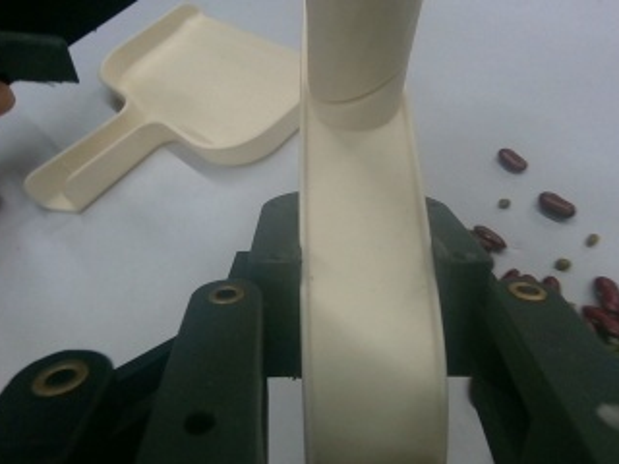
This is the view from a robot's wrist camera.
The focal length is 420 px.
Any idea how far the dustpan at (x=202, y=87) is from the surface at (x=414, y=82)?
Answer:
0.143 meters.
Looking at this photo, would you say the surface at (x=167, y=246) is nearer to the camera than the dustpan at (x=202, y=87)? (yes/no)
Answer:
Yes.
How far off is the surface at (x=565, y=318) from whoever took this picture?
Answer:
0.065 meters.
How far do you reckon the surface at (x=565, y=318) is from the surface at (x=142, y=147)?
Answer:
0.247 meters.
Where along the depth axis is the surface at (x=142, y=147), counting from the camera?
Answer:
0.257 meters.
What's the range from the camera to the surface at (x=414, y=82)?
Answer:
0.246 meters.
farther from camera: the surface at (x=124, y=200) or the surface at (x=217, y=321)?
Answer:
The surface at (x=124, y=200).
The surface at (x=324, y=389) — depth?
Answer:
0.073 meters.
